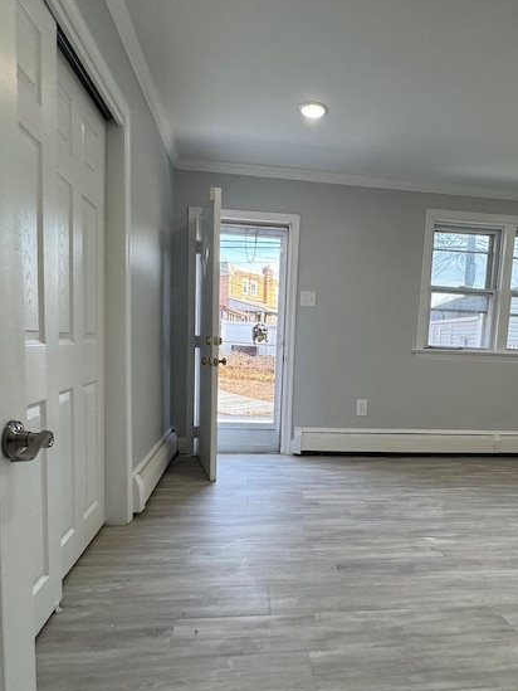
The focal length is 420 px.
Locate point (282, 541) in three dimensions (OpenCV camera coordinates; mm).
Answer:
(122, 972, 1942)

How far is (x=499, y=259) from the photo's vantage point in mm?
3660

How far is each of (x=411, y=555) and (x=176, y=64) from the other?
8.94ft

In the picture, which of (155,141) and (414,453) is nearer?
(155,141)

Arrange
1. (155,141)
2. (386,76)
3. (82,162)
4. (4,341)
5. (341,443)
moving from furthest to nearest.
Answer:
(341,443) → (155,141) → (386,76) → (82,162) → (4,341)

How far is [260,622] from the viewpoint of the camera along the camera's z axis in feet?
4.47

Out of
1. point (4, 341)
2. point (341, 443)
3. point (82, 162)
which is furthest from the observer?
point (341, 443)

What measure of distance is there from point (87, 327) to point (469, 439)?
3309 millimetres

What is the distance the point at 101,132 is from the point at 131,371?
3.56 feet

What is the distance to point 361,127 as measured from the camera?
9.19 ft

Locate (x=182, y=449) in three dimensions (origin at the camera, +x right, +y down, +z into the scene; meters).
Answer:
(-0.63, 0.91, 3.54)

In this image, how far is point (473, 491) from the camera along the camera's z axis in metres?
2.67

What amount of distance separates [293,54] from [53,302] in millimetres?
1680

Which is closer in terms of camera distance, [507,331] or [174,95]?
[174,95]

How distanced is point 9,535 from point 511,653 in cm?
149

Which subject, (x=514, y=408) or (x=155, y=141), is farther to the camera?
(x=514, y=408)

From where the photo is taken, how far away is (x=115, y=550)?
73.1 inches

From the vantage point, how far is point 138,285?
8.00 feet

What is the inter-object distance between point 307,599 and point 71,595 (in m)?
0.88

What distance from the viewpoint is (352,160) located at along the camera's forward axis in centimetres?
329

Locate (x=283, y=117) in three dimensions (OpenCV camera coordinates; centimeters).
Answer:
(18, -139, 276)

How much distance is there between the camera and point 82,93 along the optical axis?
6.01 feet

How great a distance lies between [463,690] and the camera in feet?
3.44
